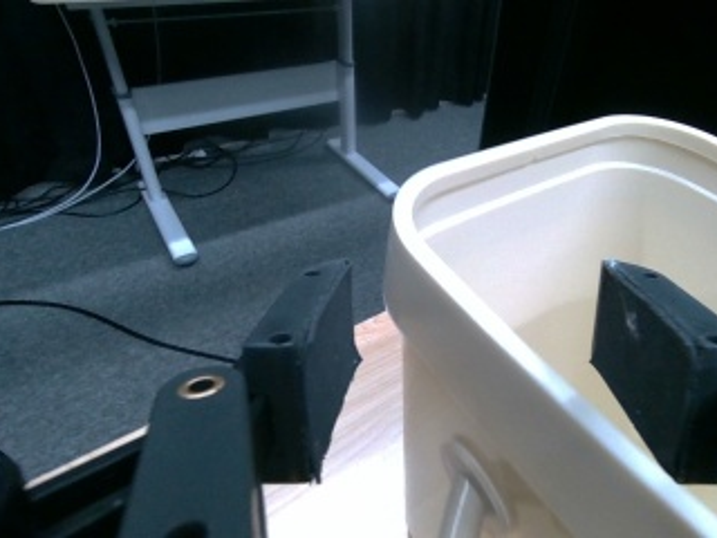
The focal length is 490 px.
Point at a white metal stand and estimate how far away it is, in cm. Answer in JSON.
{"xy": [182, 106], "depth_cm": 157.3}
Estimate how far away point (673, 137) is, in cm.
23.7
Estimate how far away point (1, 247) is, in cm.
143.3
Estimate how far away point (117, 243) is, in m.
1.50
